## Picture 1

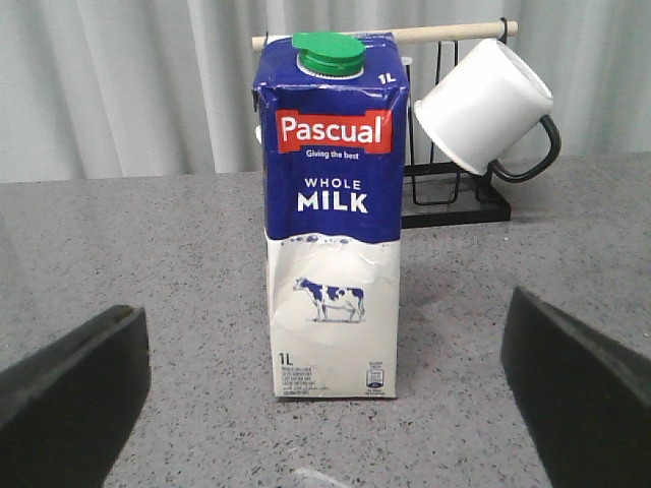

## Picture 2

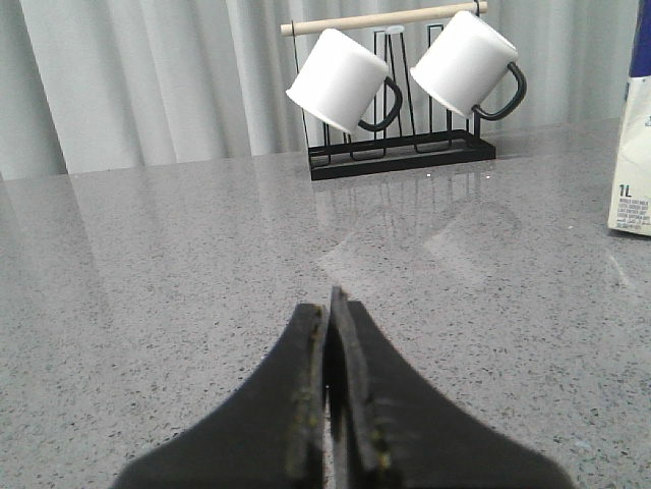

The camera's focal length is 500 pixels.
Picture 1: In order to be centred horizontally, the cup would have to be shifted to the left.
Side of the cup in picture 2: right.
